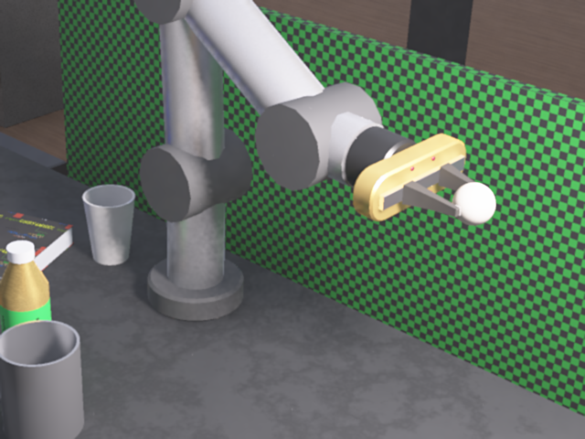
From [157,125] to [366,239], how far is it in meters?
0.46

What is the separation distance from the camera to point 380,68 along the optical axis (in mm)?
1512

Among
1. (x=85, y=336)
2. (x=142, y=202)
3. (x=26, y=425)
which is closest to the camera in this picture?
(x=26, y=425)

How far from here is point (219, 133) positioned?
133.7 cm

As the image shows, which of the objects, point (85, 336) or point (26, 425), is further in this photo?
point (85, 336)

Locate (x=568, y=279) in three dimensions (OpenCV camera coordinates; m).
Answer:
(0.366, 0.079, 1.430)

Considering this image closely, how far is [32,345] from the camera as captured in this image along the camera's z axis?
1.21 m

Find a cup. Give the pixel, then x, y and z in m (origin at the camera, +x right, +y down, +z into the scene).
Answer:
[110,222], at (-0.252, 0.004, 1.490)

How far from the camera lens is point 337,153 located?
114.7 cm

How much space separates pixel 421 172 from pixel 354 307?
0.62 meters

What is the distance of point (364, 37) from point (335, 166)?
0.43 m

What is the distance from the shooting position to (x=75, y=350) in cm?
115.1

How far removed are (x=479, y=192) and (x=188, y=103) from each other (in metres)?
0.41

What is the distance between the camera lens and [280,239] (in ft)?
5.77

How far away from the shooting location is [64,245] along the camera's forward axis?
155.7cm

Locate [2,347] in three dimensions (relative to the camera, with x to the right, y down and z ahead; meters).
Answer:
(-0.316, 0.140, 1.171)

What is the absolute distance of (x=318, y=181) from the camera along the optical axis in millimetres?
1182

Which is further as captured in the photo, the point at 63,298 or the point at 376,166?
the point at 63,298
